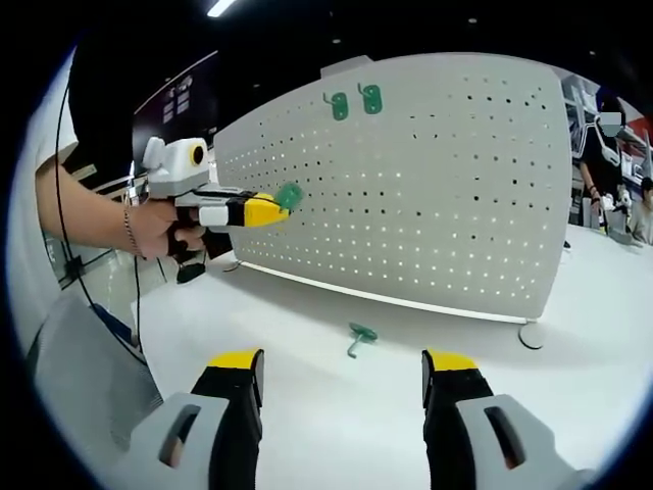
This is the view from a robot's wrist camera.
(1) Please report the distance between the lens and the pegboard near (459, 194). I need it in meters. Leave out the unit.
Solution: 0.234
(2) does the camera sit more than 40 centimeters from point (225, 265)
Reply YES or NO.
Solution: YES
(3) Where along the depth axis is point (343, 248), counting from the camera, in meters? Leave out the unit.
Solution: 0.361
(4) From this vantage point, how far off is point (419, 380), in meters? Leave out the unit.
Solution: 0.201
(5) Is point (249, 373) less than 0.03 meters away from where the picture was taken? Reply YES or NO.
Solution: NO
